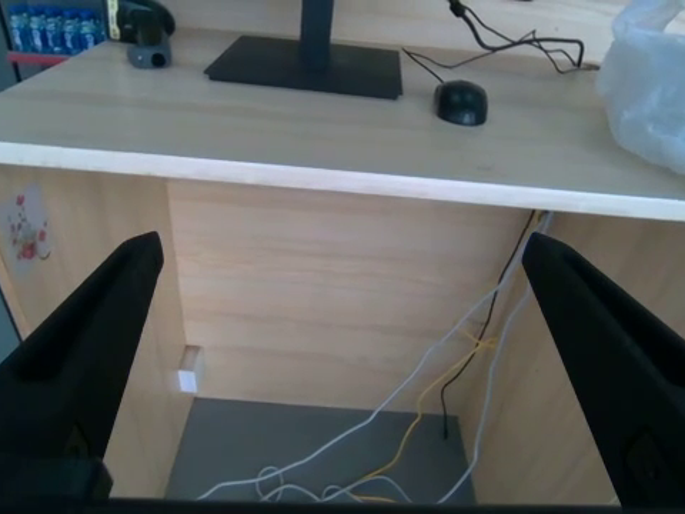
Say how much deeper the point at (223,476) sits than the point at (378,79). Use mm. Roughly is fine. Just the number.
515
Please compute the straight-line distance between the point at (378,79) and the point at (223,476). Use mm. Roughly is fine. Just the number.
947
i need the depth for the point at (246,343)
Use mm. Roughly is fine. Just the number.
1101
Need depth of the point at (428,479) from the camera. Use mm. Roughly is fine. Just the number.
1120
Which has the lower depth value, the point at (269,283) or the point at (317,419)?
point at (269,283)
